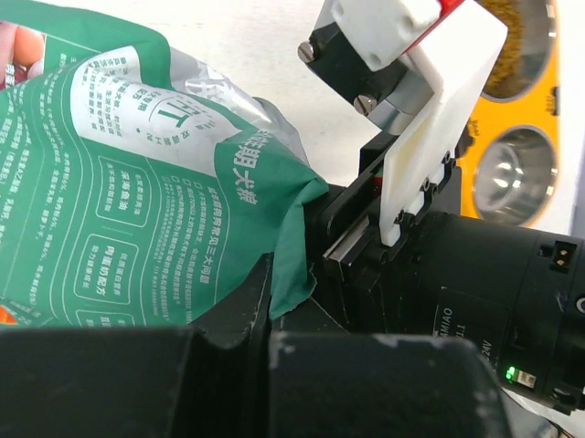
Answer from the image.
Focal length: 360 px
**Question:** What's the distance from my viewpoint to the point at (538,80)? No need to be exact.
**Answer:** Maybe 43 centimeters.

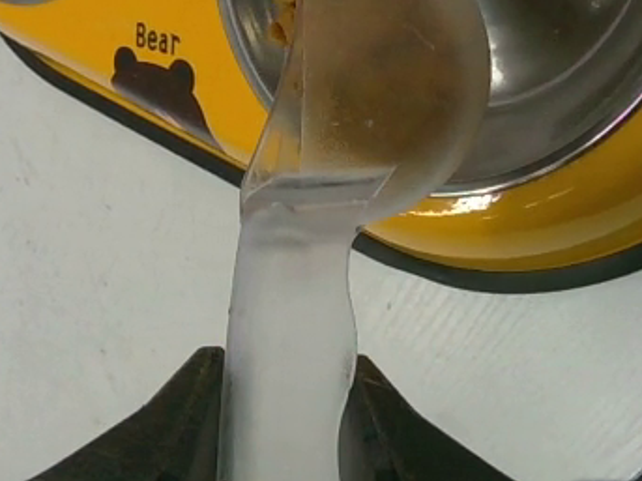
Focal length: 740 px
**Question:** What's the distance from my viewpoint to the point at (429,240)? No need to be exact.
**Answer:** Maybe 21 centimeters.

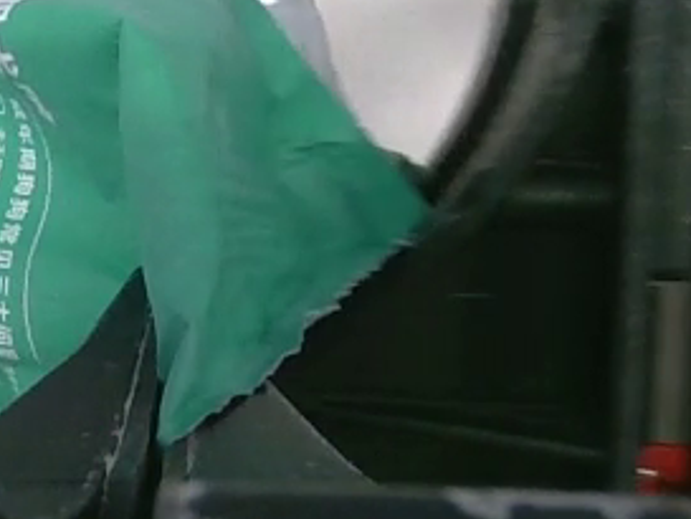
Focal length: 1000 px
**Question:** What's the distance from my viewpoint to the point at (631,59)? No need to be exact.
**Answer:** Maybe 15 centimeters.

